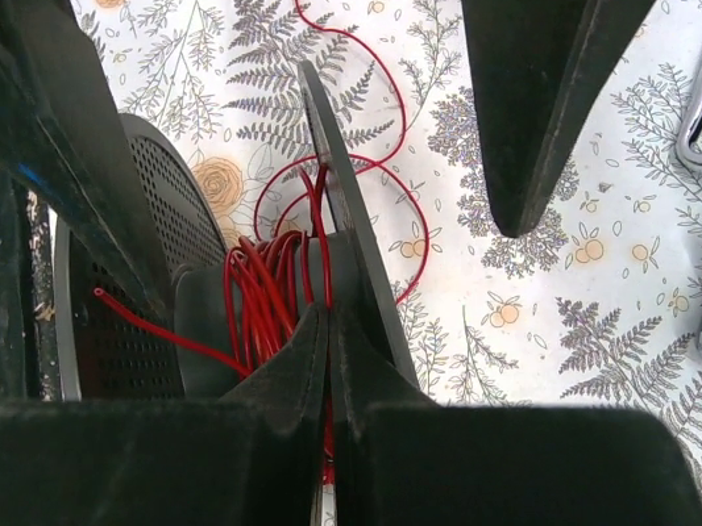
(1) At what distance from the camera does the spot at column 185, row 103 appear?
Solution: The camera is 33.6 cm from the spot at column 185, row 103.
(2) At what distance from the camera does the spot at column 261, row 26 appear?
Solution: The camera is 34.0 cm from the spot at column 261, row 26.
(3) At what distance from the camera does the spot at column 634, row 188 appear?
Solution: The camera is 29.6 cm from the spot at column 634, row 188.
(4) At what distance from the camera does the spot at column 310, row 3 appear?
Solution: The camera is 34.0 cm from the spot at column 310, row 3.
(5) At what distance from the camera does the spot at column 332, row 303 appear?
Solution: The camera is 14.8 cm from the spot at column 332, row 303.
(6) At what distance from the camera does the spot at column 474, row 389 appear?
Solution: The camera is 28.6 cm from the spot at column 474, row 389.
